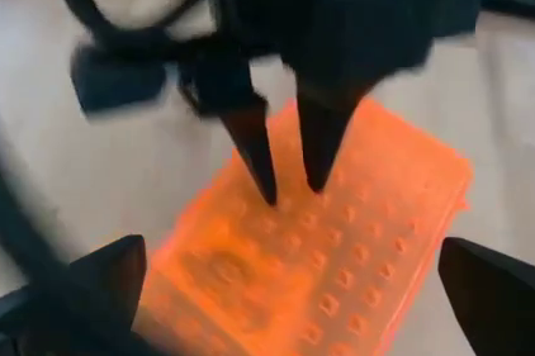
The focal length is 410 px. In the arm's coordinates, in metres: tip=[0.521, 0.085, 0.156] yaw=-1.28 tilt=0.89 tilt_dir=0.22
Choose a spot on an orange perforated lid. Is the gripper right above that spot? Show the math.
Orange perforated lid: at (279, 293)
Spot straight below the gripper: (249, 349)
Error right in the image ≈ 0.017 m
Error up in the image ≈ 0.030 m
Image right, in the arm's axes = (cos(yaw), sin(yaw)) = (cos(-1.28), sin(-1.28)) = (0.287, -0.958)
Image up, in the arm's axes = (-sin(yaw), cos(yaw)) = (0.958, 0.287)
Move = error right × image right + error up × image up = 0.017 × (0.287, -0.958) + 0.030 × (0.958, 0.287) = (0.034, -0.008) m
New position = tip + move = (0.521, 0.085) + (0.034, -0.008) = (0.555, 0.077) m
Distance to move = √(0.034² + (-0.008)²) = 0.035 m
Lined up (within 0.02 m)? 0.035 ≥ 0.02, so no
